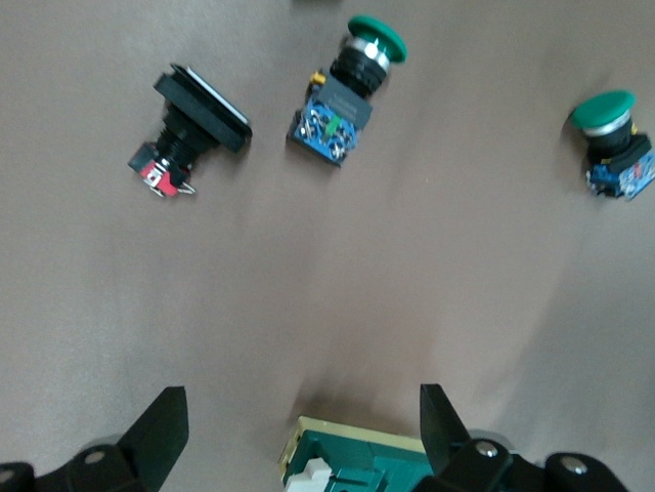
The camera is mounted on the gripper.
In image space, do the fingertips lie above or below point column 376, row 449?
The fingertips appear above point column 376, row 449 in the camera image.

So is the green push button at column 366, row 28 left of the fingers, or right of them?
The green push button at column 366, row 28? right.

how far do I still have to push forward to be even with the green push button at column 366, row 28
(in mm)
Roughly 66 millimeters.

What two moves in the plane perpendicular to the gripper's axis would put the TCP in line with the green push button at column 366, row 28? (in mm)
Move the gripper 31 millimeters right and 170 millimeters up.

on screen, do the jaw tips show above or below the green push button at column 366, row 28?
In the picture, the jaw tips are below the green push button at column 366, row 28.

